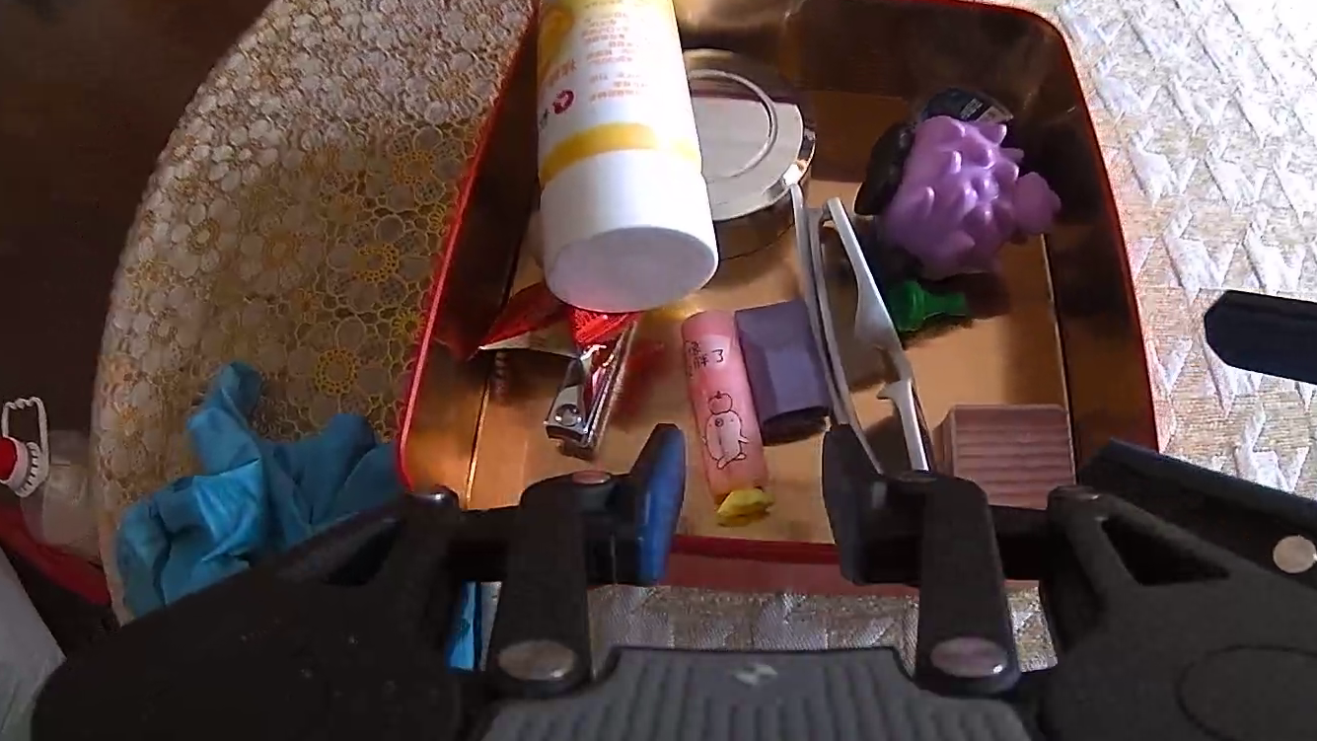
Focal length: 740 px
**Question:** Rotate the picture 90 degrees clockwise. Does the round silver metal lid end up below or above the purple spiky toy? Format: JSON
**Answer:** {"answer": "above"}

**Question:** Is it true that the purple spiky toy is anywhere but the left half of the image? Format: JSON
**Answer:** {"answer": "yes"}

